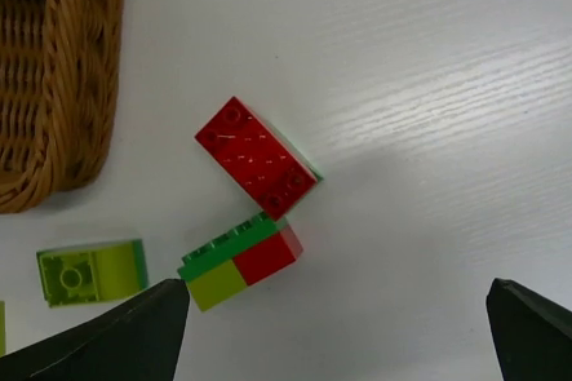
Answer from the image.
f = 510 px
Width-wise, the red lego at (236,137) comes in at 0.032 m.
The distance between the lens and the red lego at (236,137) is 0.268 m.
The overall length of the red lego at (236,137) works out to 0.062 m.
